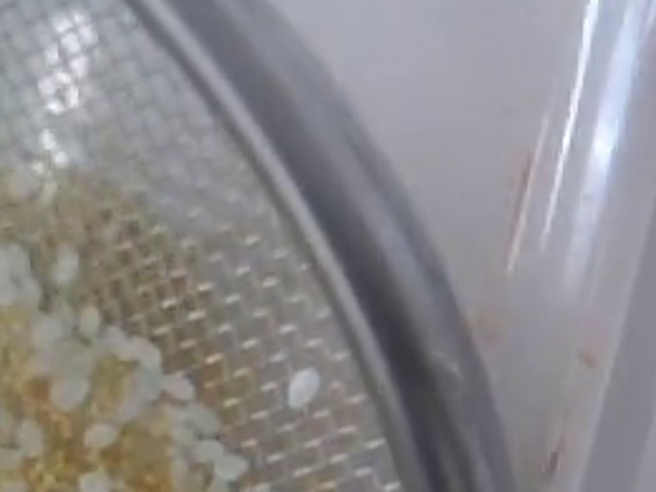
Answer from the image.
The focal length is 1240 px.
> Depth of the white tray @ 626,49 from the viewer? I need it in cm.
17.0
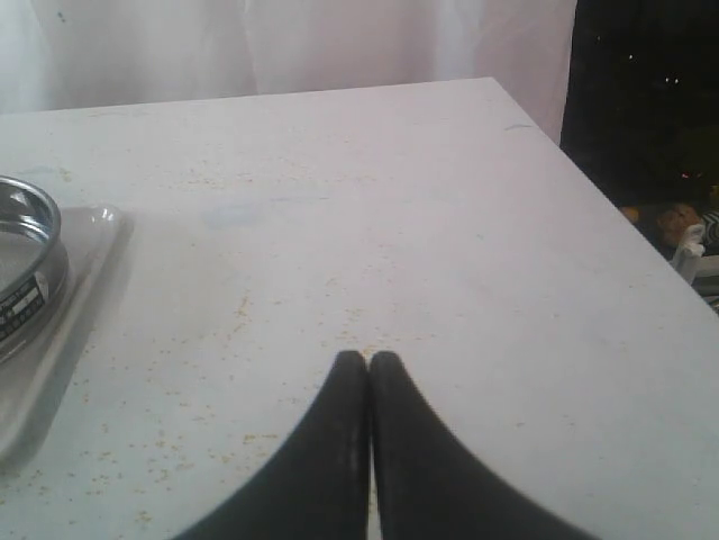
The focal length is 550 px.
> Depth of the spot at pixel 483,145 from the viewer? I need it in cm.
57.0
